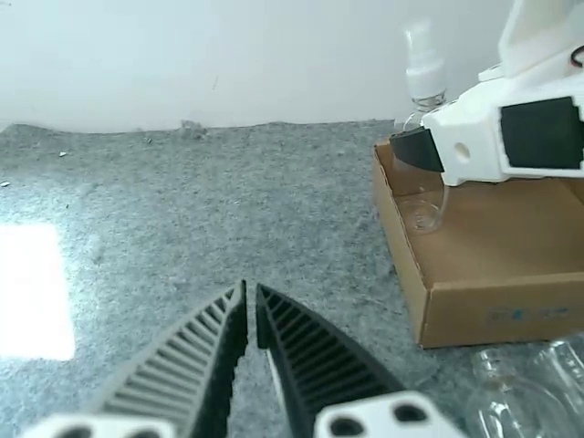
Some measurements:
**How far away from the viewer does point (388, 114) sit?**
Approx. 0.567 meters

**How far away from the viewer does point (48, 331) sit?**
Approx. 0.337 meters

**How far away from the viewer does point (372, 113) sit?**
Approx. 0.572 meters

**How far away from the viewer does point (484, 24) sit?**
Approx. 0.469 meters

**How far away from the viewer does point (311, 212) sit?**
Approx. 0.402 meters

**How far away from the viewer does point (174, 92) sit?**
Approx. 0.592 meters

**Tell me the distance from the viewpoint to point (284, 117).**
Approx. 0.595 meters

